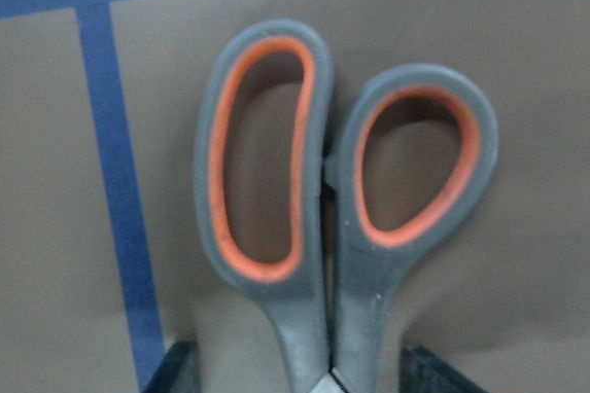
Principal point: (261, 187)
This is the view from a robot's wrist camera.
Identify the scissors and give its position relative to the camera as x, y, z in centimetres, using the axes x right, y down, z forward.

[1.9, 5.1, 13.4]

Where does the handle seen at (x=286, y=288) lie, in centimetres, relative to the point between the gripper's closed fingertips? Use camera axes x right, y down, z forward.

[-0.5, -3.1, -3.2]

